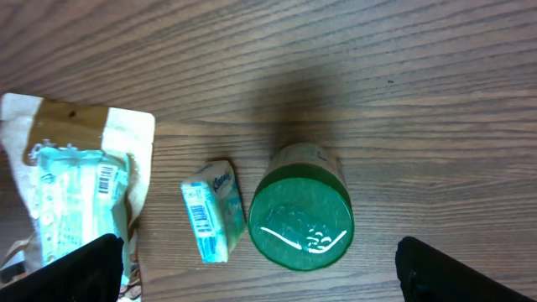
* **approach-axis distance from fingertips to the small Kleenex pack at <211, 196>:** 102 mm
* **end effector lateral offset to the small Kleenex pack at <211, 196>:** left: 42 mm
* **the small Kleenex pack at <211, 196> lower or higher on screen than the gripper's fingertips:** higher
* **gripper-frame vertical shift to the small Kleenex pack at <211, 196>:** down: 48 mm
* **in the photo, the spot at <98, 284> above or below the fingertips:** below
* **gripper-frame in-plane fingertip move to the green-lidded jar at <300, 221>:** right: 21 mm; down: 37 mm
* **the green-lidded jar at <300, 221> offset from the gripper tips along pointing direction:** 60 mm
